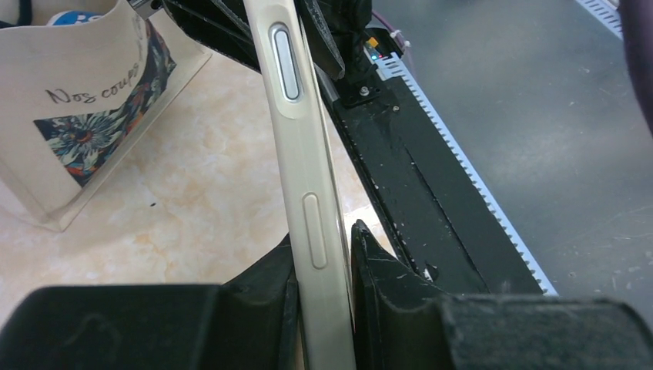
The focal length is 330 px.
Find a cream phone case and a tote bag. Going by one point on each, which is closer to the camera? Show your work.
Cream phone case: at (277, 32), depth ≈ 8.7 cm
Tote bag: at (96, 73), depth ≈ 29.5 cm
Comparison: 8.7 < 29.5
Answer: cream phone case
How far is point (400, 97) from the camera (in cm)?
48.4
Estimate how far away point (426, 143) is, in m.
0.446
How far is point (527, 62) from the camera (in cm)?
50.8
